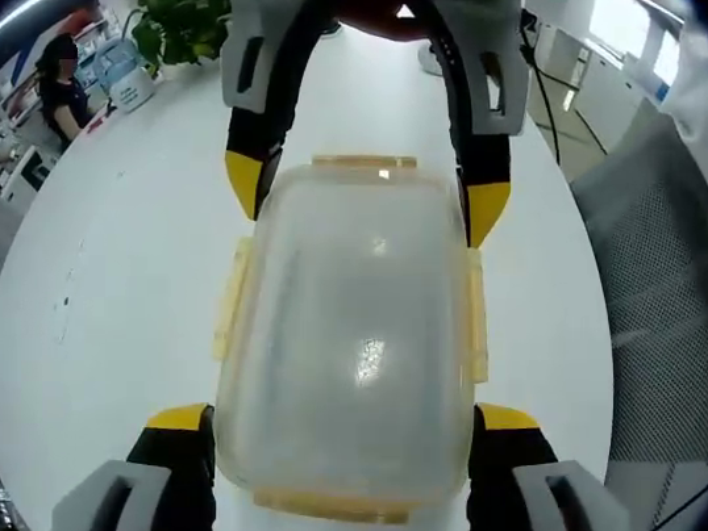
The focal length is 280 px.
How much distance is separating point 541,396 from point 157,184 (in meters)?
0.438

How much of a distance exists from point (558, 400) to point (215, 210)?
0.331 metres

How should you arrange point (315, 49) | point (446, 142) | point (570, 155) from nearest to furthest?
point (446, 142)
point (315, 49)
point (570, 155)

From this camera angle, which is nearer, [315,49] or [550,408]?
[550,408]

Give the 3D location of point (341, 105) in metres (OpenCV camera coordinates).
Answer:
(-0.015, -0.201, 0.309)

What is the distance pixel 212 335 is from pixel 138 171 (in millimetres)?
296

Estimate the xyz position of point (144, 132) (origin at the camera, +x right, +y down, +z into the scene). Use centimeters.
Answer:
(-37.6, -24.7, 35.2)

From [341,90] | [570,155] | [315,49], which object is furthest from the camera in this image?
[570,155]

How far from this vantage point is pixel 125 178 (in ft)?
0.954

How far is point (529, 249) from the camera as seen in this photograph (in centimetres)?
20.4

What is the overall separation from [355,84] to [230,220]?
0.880ft

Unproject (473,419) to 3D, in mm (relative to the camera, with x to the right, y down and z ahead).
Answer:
(59, 75, 112)

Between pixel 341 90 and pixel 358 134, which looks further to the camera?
pixel 341 90

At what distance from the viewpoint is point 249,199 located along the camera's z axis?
5.47 inches

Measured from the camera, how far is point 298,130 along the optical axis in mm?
286

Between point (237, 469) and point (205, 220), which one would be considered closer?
point (237, 469)

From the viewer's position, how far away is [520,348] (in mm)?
166

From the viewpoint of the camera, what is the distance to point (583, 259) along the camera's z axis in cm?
19.7

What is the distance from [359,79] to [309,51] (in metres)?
0.313

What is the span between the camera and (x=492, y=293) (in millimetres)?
187

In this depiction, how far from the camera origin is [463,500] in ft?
0.386

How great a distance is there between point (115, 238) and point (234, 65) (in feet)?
0.917

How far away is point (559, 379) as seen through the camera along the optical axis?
5.99 inches
